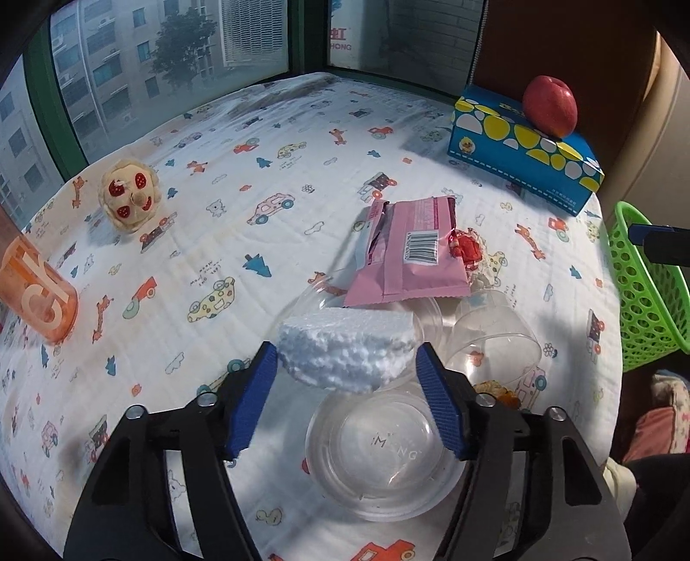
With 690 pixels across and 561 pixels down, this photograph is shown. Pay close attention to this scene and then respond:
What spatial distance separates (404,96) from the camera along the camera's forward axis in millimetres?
471

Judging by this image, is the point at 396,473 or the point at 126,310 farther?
the point at 126,310

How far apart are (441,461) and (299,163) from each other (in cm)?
32.9

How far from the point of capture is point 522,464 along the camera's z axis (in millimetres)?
123

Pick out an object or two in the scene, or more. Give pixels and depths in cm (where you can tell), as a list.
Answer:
- crumpled paper ball (472, 255): 16.7 cm
- white foam chunk (349, 345): 10.4 cm
- pink wrapper (410, 263): 16.1 cm
- tipped clear cup (496, 337)
- clear lid (380, 445)

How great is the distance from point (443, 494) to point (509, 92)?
1.769ft

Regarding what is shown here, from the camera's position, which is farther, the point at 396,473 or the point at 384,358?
the point at 396,473

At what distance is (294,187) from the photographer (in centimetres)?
27.3

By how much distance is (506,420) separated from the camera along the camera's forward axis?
0.062 metres

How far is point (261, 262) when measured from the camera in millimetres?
216

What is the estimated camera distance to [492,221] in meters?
0.254

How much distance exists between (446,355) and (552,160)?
28.1 cm

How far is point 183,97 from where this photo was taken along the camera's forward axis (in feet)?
1.197

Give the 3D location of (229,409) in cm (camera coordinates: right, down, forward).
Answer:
(-3.7, 4.1, 7.0)

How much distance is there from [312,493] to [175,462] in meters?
0.097

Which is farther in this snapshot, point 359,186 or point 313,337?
point 359,186

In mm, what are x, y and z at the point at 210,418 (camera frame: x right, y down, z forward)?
(-42, 43, 65)

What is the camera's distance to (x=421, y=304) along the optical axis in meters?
0.172
